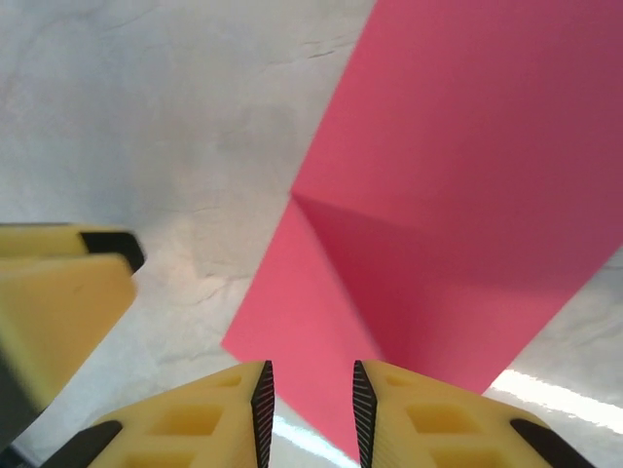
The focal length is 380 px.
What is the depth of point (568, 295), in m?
0.113
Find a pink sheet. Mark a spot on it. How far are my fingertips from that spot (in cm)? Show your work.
Where the fingertips would meet: at (312, 379), depth ≈ 9.3 cm
Pink sheet: at (458, 204), depth ≈ 12.3 cm
Forward = object depth - fingertip depth = 12.3 - 9.3 = 3.0 cm
Right of the fingertips ≈ 4.7 cm
Down from the fingertips ≈ -4.5 cm
Distance = sqrt(forward^2 + right^2 + down^2) = sqrt(3.0^2 + 4.7^2 + (-4.5)^2) = 7.2 cm
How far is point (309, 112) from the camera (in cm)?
14.3
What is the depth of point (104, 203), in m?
0.218
